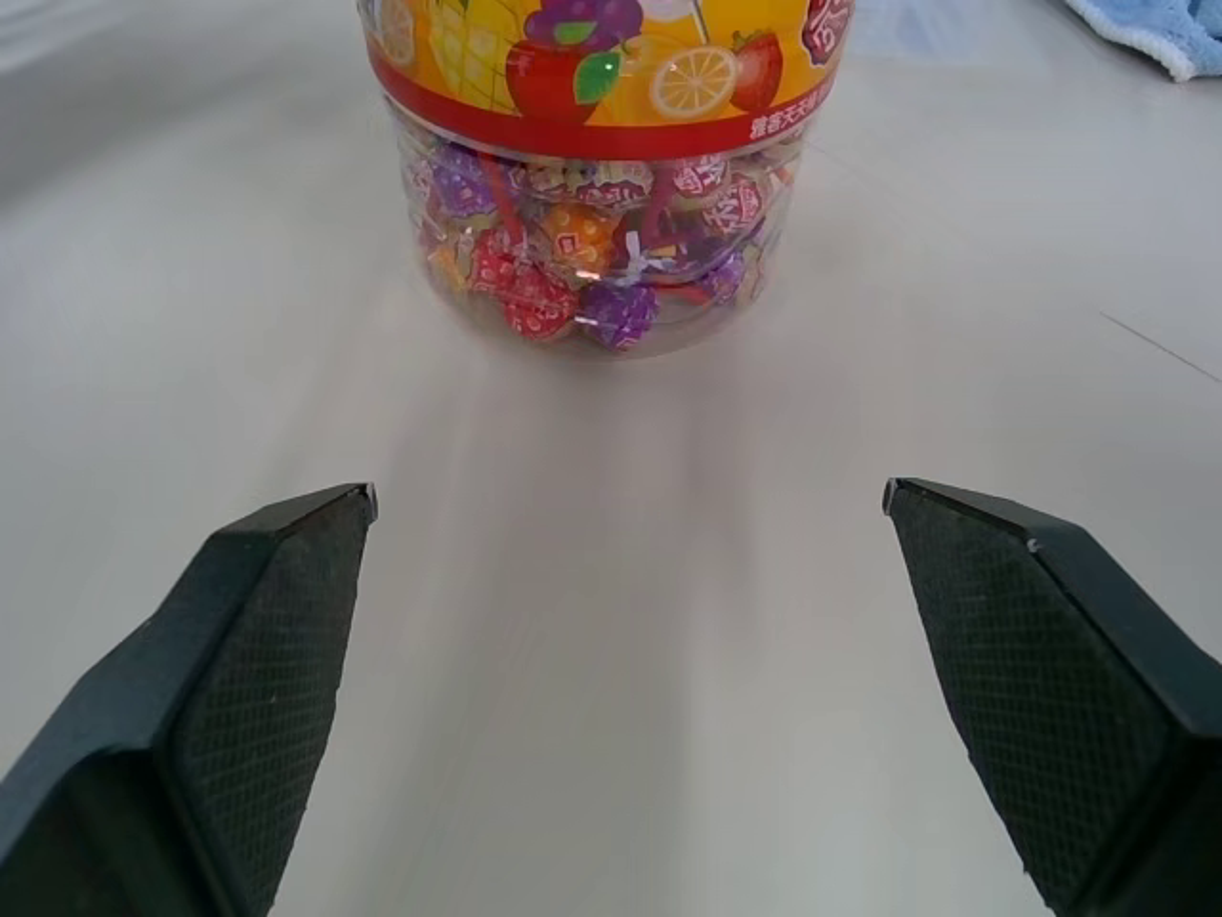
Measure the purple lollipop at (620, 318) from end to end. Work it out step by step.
Actual span ≈ 2.1 cm
Opposite edges: (583, 318), (655, 318)
Apparent span = 655 - 583 = 72 px
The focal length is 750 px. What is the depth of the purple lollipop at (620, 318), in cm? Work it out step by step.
Distance from the camera = focal length · actual span / apparent span = 750 · 2.1 / 72 = 21.9 cm
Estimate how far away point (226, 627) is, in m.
0.06
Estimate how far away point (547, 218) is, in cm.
19.6
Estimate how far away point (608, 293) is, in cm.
21.0
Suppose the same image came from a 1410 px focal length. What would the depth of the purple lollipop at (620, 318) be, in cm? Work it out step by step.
Distance from the camera = focal length · actual span / apparent span = 1410 · 2.1 / 72 = 41.1 cm
